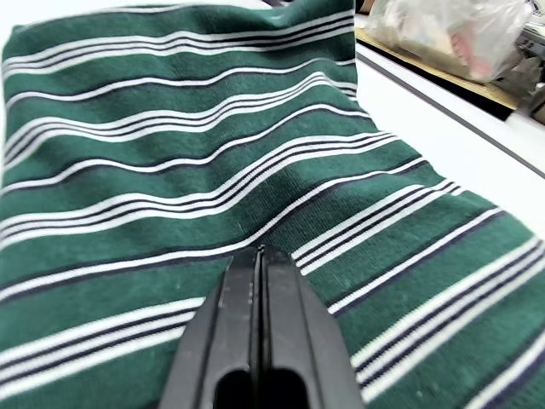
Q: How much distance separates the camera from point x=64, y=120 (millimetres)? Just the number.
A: 120
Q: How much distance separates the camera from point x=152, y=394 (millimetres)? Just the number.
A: 74
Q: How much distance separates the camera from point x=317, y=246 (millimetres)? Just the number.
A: 101
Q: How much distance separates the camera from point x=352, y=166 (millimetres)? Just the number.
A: 120
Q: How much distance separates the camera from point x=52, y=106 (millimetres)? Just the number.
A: 122
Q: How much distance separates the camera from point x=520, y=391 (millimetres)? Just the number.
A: 73
